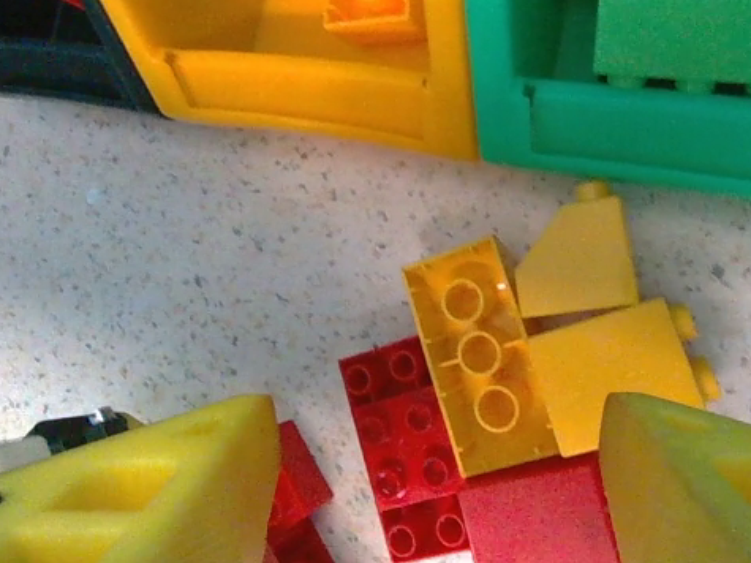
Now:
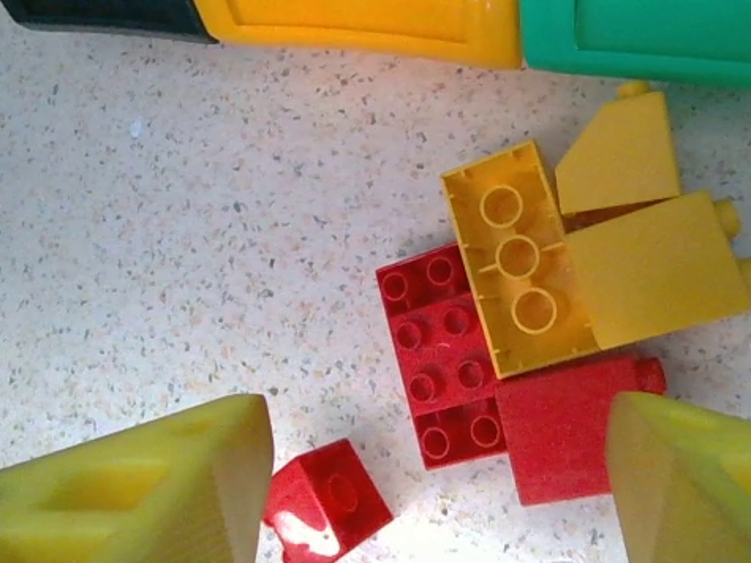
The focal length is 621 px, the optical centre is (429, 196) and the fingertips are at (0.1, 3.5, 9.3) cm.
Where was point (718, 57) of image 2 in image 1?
[673, 168]
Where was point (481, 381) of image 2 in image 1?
[445, 479]
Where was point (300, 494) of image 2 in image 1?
out of view
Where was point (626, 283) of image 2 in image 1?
[586, 390]
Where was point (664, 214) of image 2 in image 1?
[622, 320]
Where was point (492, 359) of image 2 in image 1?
[456, 457]
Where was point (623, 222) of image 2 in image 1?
[582, 327]
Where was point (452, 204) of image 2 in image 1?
[413, 298]
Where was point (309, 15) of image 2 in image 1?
[263, 102]
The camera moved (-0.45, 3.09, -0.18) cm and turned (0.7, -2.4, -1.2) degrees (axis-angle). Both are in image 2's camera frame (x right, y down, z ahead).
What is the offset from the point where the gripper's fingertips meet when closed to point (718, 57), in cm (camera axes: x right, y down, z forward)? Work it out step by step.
Match in image 1: (673, 168)
Lens distortion: small
With the camera's turn undone = (673, 168) rotated by (-0.7, 2.4, 1.2) degrees = (704, 181)
Shift in y = 181 − 57 = 124 px
Pixels from centre = 181 − 196 = -15 px
Depth = (focal length × move down − pixels from centre × move ahead) / shift = (621 × 3.09 − (-15) × (-0.18)) / 124 = (1918.89 − 2.7) / 124 = 1916.19 / 124 = 15.5 cm
Right of the camera = (x − centre x) × depth / focal length = (718 − 429) × 15.5 / 621 = 7.2 cm
Down from the camera = (y − centre y) × depth / focal length = (57 − 196) × 15.5 / 621 = -3.5 cm
From the fingertips = (right, down, depth) − fingertips = (7.2, -3.5, 15.5) − (0.1, 3.5, 9.3) = (7.1, -7.0, 6.2) cm
Between the fingers? no
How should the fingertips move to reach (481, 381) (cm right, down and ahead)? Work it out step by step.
Match in image 1: (445, 479)
Lens distortion: small
With the camera's turn undone = (445, 479) rotated by (-0.7, 2.4, 1.2) degrees = (465, 489)
Shift in y = 489 − 381 = 108 px
Pixels from centre = 489 − 196 = 293 px
Depth = (focal length × move down − pixels from centre × move ahead) / shift = (621 × 3.09 − 293 × (-0.18)) / 108 = (1918.89 − (-52.74)) / 108 = 1971.63 / 108 = 18.3 cm
Right of the camera = (x − centre x) × depth / focal length = (481 − 429) × 18.3 / 621 = 1.5 cm
Down from the camera = (y − centre y) × depth / focal length = (381 − 196) × 18.3 / 621 = 5.5 cm
From the fingertips = (right, down, depth) − fingertips = (1.5, 5.5, 18.3) − (0.1, 3.5, 9.3) = (1.4, 2.0, 9.0) cm
Between the fingers? no
